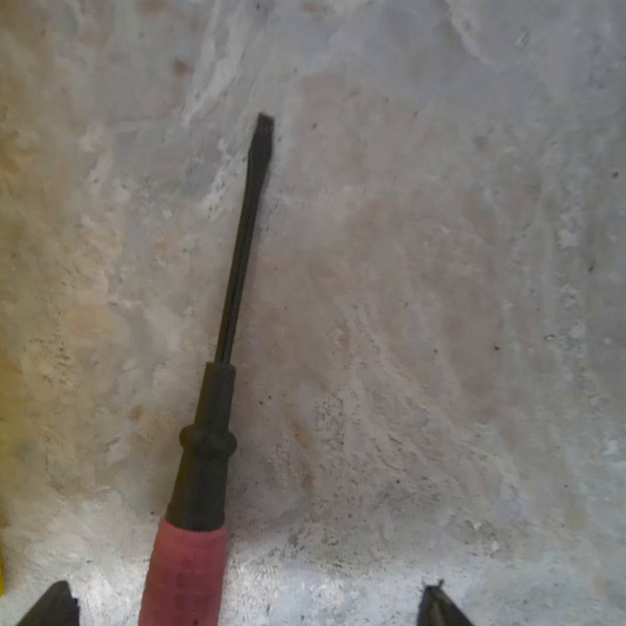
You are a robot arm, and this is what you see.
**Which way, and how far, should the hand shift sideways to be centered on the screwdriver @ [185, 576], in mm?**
left by 22 mm

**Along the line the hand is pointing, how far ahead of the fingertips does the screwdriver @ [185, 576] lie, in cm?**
1.3 cm

